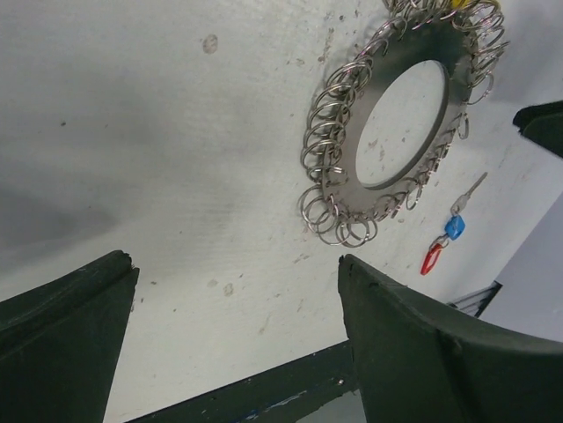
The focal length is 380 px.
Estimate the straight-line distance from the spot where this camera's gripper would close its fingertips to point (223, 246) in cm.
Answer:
6.2

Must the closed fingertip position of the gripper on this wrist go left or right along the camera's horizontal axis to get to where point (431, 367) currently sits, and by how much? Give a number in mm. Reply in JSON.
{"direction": "right", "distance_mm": 47}

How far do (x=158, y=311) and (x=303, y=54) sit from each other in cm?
15.1

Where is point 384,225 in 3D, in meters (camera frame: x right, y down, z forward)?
(0.084, 0.011, 0.323)

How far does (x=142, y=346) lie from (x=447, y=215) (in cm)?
32.0

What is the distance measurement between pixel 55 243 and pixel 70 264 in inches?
0.53

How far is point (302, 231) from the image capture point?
25.0 centimetres

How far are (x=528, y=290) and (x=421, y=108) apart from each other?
670mm

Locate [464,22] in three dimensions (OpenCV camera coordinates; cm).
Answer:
(10.6, -11.0, 23.3)

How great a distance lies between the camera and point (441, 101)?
0.27 meters

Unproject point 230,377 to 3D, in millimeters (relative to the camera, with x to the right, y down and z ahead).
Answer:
(-41, 134, 302)

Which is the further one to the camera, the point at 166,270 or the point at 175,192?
the point at 166,270

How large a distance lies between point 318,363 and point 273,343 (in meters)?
0.12

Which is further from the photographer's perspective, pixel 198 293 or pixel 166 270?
pixel 198 293

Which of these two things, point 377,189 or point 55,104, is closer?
point 55,104

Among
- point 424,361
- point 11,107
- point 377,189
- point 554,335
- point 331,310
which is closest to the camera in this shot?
point 424,361

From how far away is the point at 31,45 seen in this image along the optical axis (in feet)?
0.34

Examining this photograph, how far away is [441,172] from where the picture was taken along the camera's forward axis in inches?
13.20

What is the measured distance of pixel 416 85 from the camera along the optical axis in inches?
9.51

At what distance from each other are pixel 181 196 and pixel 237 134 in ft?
0.12

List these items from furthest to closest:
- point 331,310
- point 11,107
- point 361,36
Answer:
point 331,310 → point 361,36 → point 11,107

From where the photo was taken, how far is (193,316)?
227mm

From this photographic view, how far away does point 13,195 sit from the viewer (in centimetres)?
12.3

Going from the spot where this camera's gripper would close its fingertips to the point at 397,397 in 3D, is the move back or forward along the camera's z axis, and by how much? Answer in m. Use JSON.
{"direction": "back", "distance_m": 0.059}

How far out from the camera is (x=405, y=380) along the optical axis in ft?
0.28

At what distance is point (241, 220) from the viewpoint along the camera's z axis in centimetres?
20.7

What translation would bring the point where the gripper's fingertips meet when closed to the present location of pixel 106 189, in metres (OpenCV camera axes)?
(-0.050, -0.027, -0.003)
